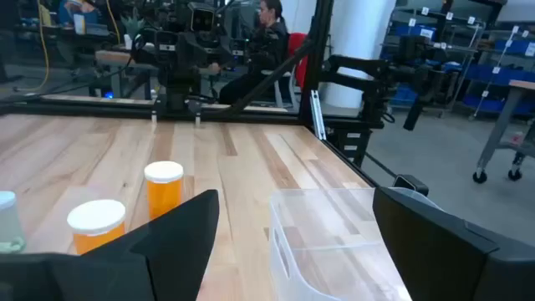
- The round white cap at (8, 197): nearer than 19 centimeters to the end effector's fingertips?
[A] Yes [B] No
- B
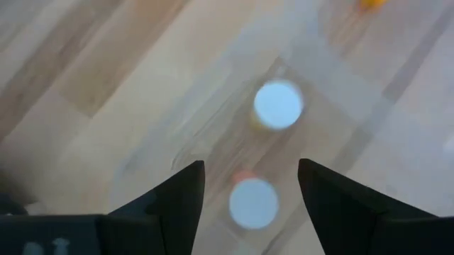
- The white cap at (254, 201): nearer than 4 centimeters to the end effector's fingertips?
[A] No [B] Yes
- B
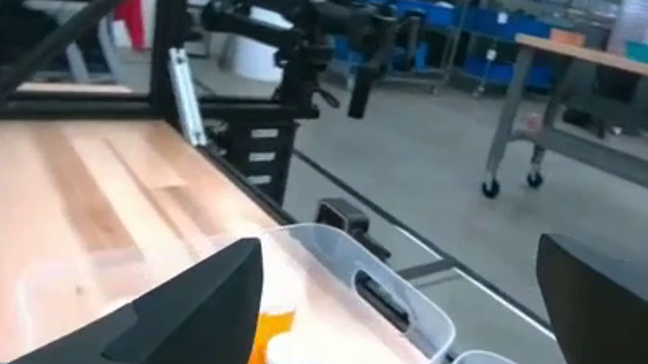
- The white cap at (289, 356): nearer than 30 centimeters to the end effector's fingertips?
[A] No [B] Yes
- B
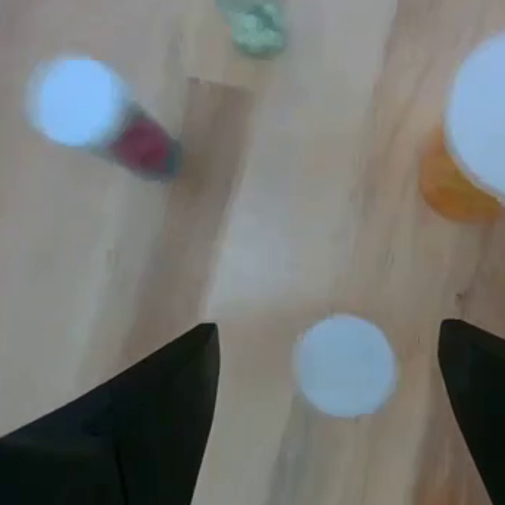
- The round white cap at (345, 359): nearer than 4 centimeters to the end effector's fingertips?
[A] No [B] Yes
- B
